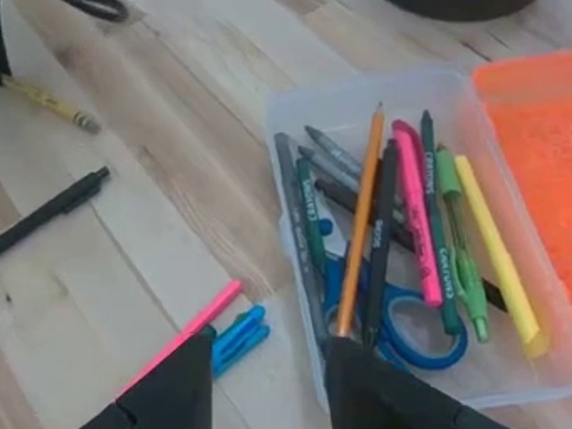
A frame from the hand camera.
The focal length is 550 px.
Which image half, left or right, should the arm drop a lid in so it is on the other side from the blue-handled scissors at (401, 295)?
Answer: left
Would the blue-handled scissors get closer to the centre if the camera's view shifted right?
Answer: yes
